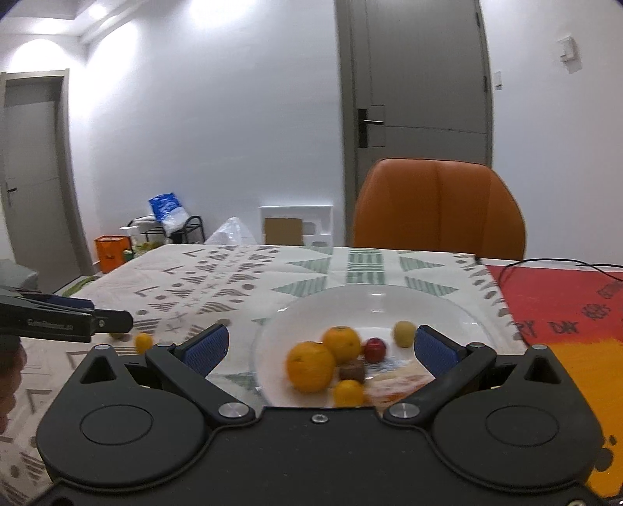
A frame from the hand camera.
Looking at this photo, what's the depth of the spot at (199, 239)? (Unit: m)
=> approximately 1.952 metres
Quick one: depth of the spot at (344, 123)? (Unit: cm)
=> approximately 153.0 centimetres
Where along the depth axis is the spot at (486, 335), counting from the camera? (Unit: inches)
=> approximately 8.7 inches
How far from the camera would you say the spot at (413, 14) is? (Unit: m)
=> approximately 1.189 metres
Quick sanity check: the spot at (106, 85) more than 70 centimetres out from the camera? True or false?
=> true
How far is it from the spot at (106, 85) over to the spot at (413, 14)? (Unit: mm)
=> approximately 2440 millimetres
